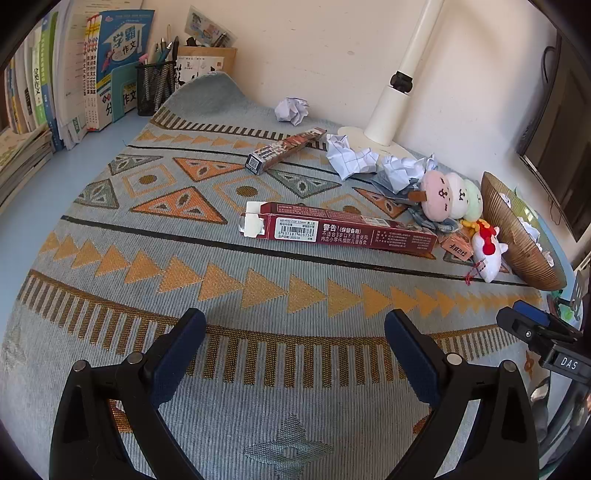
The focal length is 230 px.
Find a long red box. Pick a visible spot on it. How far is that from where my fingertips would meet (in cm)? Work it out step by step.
Where the fingertips would meet: at (292, 305), depth ≈ 13.1 cm
Long red box: at (340, 231), depth ≈ 16.8 cm
Ahead = object depth - fingertip depth = 16.8 - 13.1 = 3.7 cm
Right of the fingertips ≈ 3.6 cm
Down from the fingertips ≈ -4.6 cm
Distance = √(ahead² + right² + down²) = √(3.7² + 3.6² + (-4.6)²) = 6.9 cm
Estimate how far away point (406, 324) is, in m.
0.089
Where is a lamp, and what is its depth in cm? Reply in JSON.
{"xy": [388, 107], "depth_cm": 28.1}
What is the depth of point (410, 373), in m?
0.074
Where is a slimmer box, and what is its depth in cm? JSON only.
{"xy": [286, 150], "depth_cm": 22.8}
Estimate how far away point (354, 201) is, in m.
0.224
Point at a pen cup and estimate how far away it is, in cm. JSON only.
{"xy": [155, 89], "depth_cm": 25.9}
